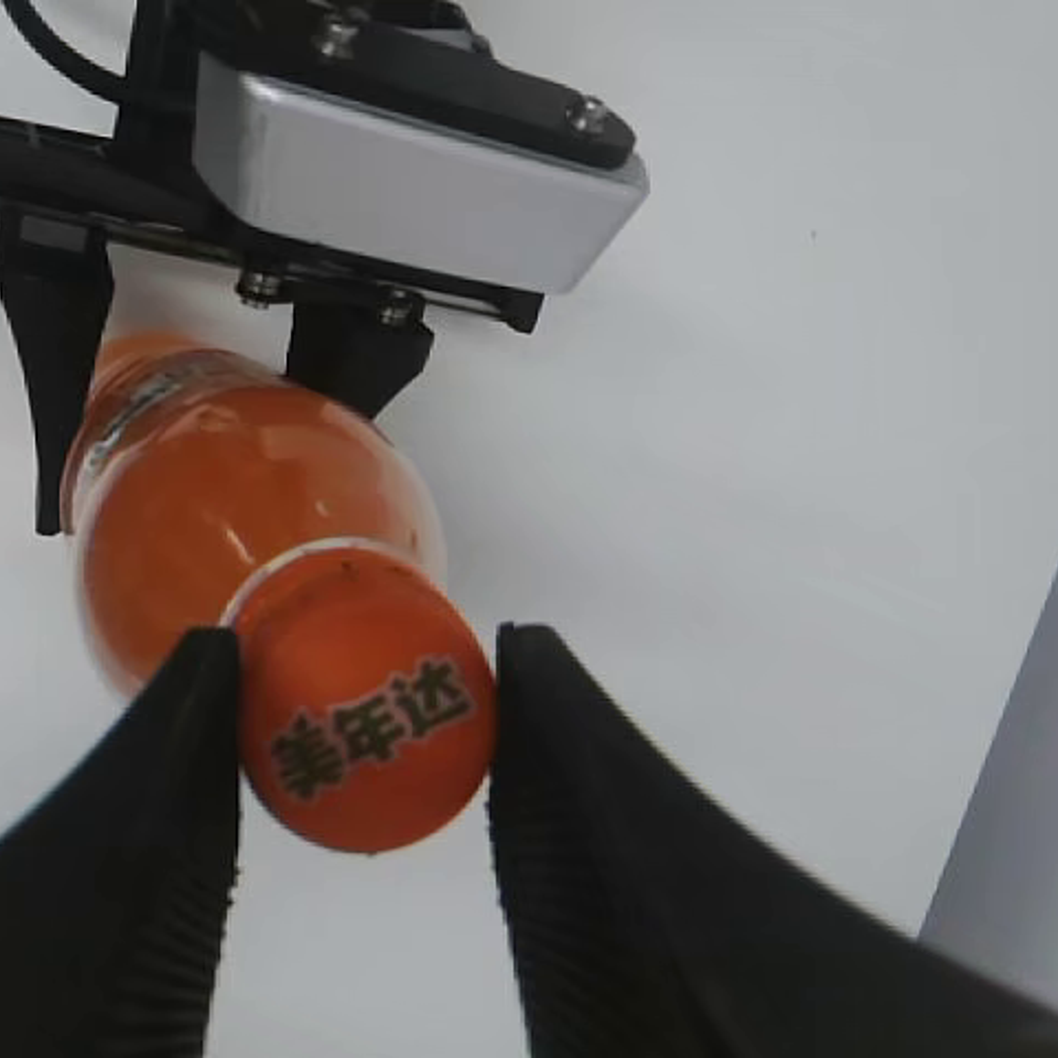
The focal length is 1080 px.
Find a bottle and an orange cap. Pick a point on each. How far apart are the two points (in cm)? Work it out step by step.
Bottle: at (236, 501), depth ≈ 15.2 cm
Orange cap: at (369, 682), depth ≈ 11.3 cm
Difference across the image ≈ 2.7 cm
Depth difference = 15.2 − 11.3 = 3.9 cm
Total distance = √(difference across the image² + depth difference²) = √(2.7² + 3.9²) = 4.7 cm
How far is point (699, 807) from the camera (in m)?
0.084
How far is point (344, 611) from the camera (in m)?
0.116
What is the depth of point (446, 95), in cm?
16.8
